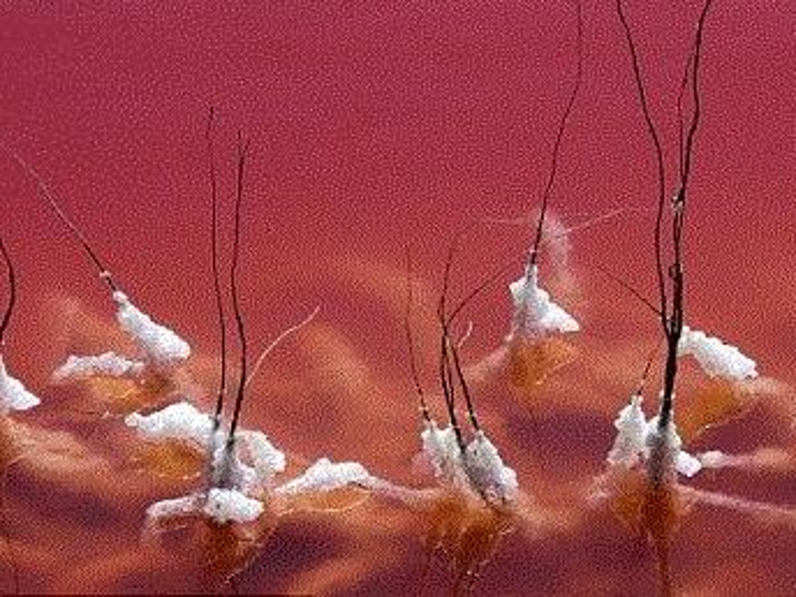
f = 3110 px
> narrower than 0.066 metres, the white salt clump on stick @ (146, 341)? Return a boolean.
false
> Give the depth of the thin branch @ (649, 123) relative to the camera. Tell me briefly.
The thin branch @ (649, 123) sits 2.50 metres from the camera.
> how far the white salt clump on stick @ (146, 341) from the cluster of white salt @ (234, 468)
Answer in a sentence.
As the crow flies, the white salt clump on stick @ (146, 341) to the cluster of white salt @ (234, 468) is 0.15 metres.
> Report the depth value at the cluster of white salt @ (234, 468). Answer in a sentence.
The camera's distance to the cluster of white salt @ (234, 468) comes out to 2.27 metres.
